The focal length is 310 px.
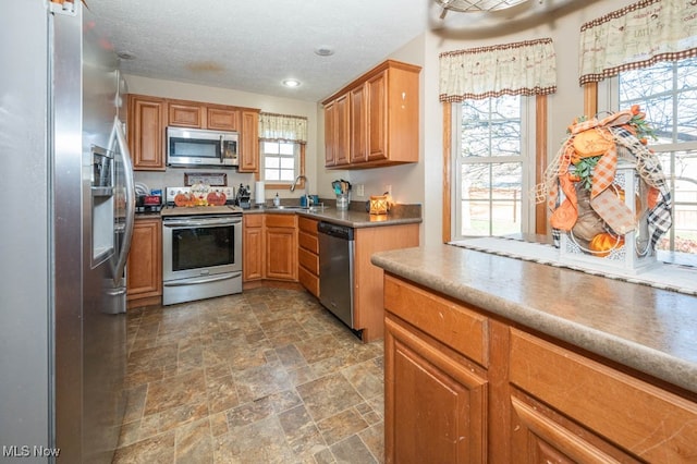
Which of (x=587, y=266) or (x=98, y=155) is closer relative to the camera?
(x=587, y=266)

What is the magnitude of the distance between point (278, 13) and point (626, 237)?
2.58 metres

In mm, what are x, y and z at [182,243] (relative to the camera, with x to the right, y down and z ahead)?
(-1695, 117, 3205)

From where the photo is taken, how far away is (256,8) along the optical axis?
2287 mm

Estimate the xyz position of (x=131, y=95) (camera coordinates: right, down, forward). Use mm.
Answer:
(-2340, -1472, 3383)

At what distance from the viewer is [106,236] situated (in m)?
1.25

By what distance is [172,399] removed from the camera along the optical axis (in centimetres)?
178

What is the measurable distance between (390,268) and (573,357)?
1.83 ft

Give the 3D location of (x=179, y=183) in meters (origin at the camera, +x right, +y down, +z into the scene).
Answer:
(-2.08, -0.59, 3.86)

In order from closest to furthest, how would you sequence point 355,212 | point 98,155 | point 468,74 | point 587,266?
1. point 587,266
2. point 98,155
3. point 468,74
4. point 355,212

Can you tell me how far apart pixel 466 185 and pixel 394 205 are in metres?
0.66

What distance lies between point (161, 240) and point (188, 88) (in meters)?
1.91

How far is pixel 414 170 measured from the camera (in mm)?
2752

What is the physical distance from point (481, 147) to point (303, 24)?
1746 millimetres

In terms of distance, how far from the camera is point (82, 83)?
925 mm

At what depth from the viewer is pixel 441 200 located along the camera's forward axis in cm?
269

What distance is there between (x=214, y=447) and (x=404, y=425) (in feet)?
3.14

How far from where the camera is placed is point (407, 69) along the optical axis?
260cm

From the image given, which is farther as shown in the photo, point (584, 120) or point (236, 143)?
point (236, 143)

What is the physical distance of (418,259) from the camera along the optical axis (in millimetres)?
1073

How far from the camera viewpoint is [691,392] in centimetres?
44

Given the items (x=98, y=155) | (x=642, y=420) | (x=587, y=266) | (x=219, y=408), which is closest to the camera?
(x=642, y=420)

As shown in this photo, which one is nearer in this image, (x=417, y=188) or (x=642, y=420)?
(x=642, y=420)
